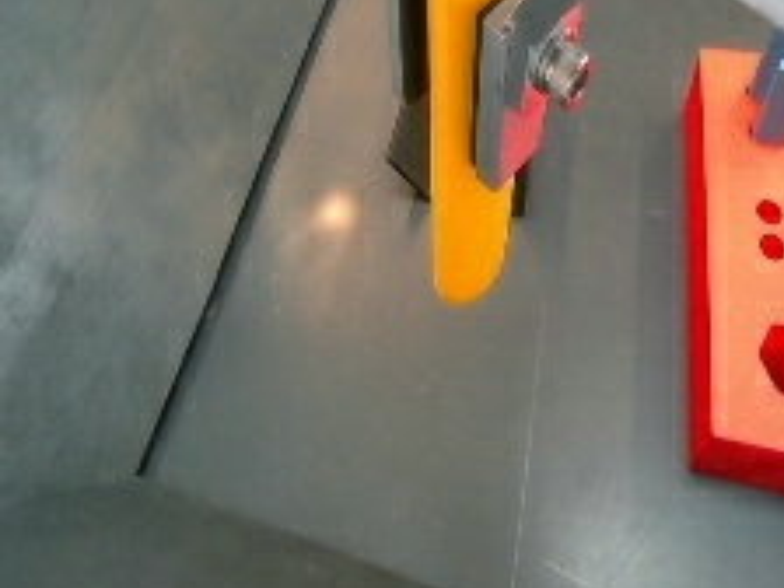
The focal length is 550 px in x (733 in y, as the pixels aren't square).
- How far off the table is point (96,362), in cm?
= 4.5
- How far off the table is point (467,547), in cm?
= 0.0
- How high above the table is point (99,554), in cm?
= 5.5
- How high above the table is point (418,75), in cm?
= 24.4
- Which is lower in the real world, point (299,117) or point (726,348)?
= point (299,117)
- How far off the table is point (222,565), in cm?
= 3.7
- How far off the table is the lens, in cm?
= 35.3
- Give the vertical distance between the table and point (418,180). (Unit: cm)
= 1.5
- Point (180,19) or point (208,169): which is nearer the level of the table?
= point (208,169)
